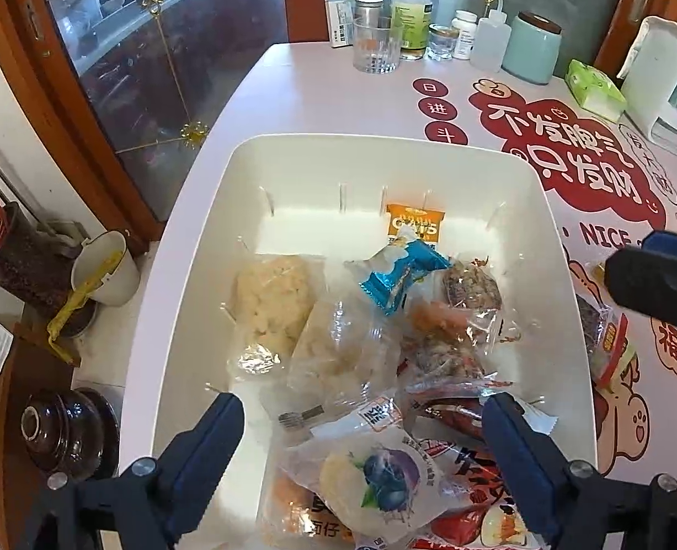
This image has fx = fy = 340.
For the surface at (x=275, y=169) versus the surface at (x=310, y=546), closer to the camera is the surface at (x=310, y=546).
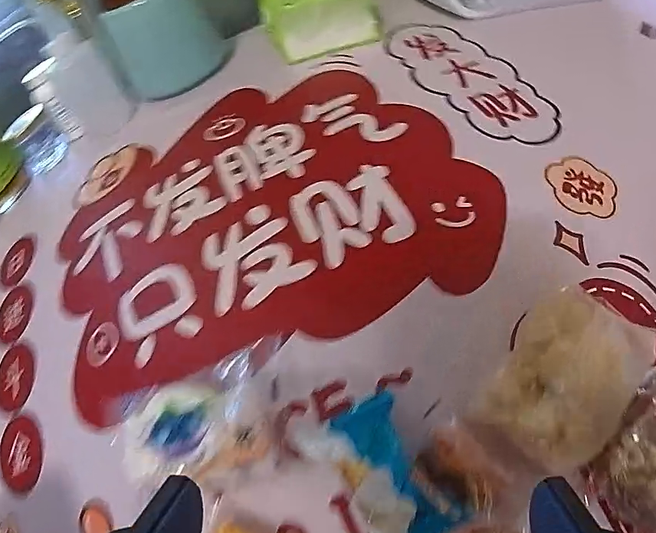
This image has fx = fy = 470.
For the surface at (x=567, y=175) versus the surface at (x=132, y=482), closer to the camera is the surface at (x=132, y=482).
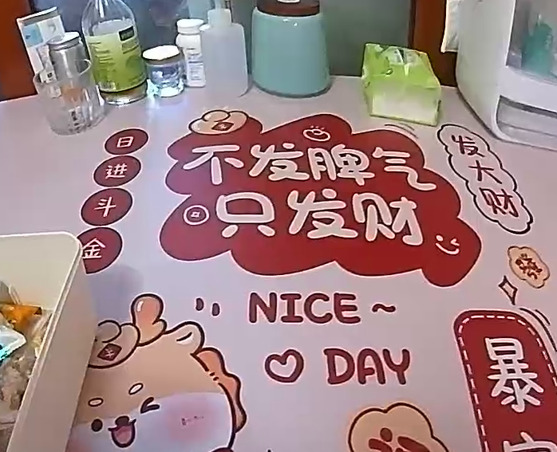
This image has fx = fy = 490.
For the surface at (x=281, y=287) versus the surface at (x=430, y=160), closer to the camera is the surface at (x=281, y=287).
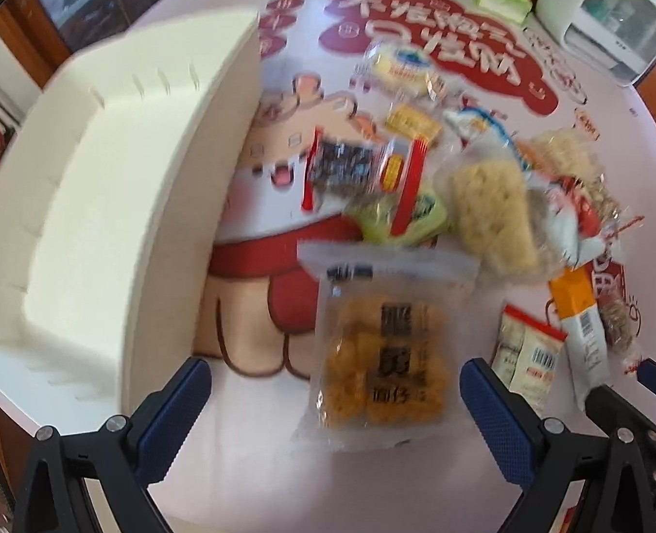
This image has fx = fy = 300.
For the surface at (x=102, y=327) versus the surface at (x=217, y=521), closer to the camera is the surface at (x=217, y=521).
